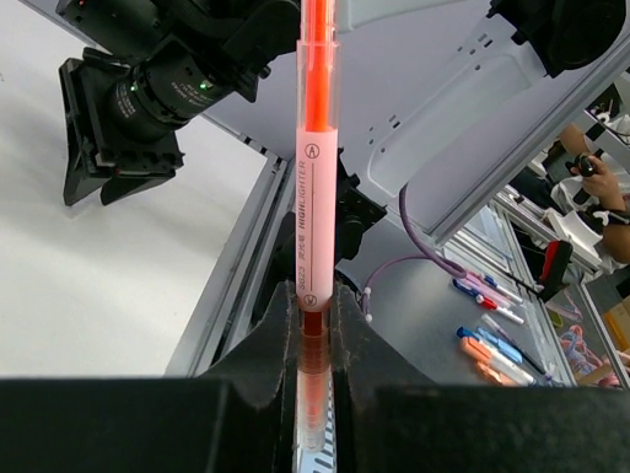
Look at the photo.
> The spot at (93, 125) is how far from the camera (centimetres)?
38.1
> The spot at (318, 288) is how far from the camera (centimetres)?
12.2
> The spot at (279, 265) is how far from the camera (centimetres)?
53.8
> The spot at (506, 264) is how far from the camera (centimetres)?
99.5
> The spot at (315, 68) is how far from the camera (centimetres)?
10.2
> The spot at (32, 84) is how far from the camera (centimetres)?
53.9
